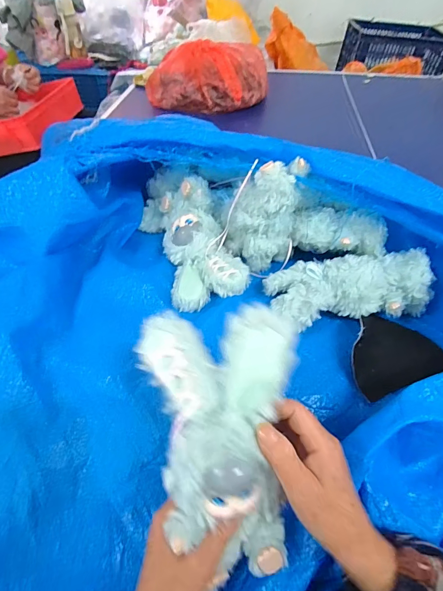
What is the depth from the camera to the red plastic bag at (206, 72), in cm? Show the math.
Edges: (145, 84), (268, 84)
True size across the line of sight ≈ 36.9 cm
Size in the image = 268 - 145 = 123 px
Focal length ≈ 340 px
Distance from the camera = focal length * true size / size in the image = 340 * 36.9 / 123 = 102.0 cm
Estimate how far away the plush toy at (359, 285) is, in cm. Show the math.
Edges: (271, 300), (434, 278)
True size across the line of sight ≈ 23.0 cm
Size in the image = sqrt((434 - 271)^2 + (300 - 278)^2) = 164 px
Distance from the camera = focal length * true size / size in the image = 340 * 23.0 / 164 = 47.7 cm
